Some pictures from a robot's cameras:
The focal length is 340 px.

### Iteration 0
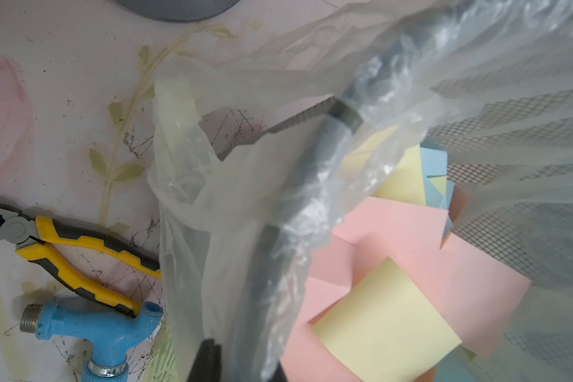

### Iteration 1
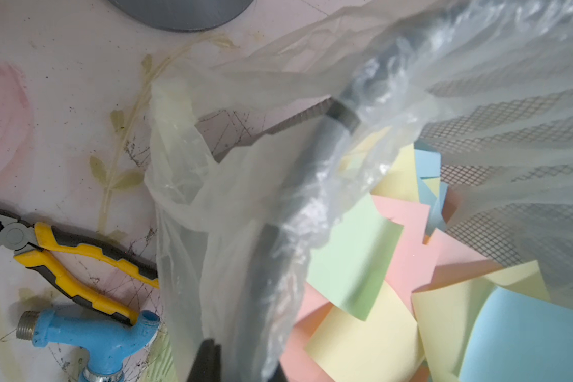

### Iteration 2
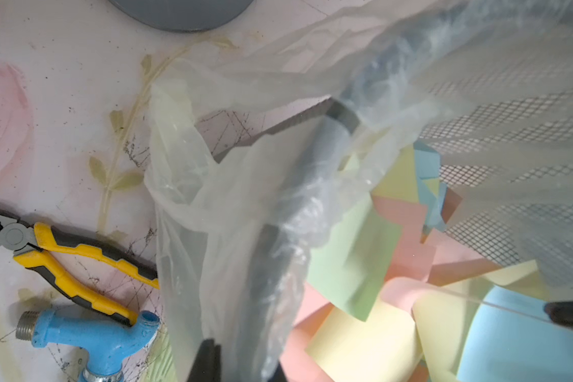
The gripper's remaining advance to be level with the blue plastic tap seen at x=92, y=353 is 127 mm.
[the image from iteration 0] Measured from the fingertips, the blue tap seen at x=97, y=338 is 238 mm away.
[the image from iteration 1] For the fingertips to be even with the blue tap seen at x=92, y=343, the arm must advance 129 mm.
